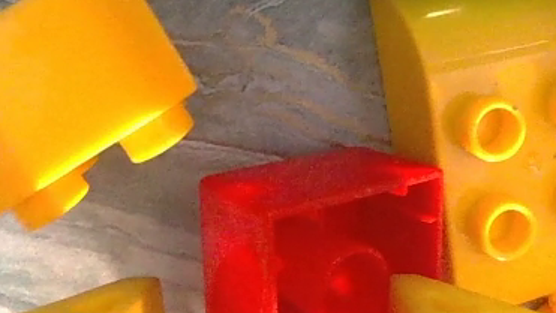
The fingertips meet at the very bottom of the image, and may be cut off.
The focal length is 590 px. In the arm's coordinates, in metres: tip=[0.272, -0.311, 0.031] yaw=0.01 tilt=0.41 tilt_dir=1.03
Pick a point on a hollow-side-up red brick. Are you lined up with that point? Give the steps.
Hollow-side-up red brick: pixel (257, 252)
Spot straight below the gripper: (270, 308)
Error right in the image ~ -0.005 m
Error up in the image ~ 0.015 m
Image right, in the arm's axes = (cos(yaw), sin(yaw)) = (cos(0.01), sin(0.01)) = (1.000, 0.010)
Image up, in the arm's axes = (-sin(yaw), cos(yaw)) = (-0.010, 1.000)
Move = error right * image right + error up * image up = -0.005 * (1.000, 0.010) + 0.015 * (-0.010, 1.000) = (-0.005, 0.015) m
Goal = tip + move = (0.272, -0.311) + (-0.005, 0.015) = (0.267, -0.296) m
Length of the move = sqrt((-0.005)**2 + 0.015**2) = 0.016 m
Lined up (within 0.02 m)? 0.016 < 0.02, so yes
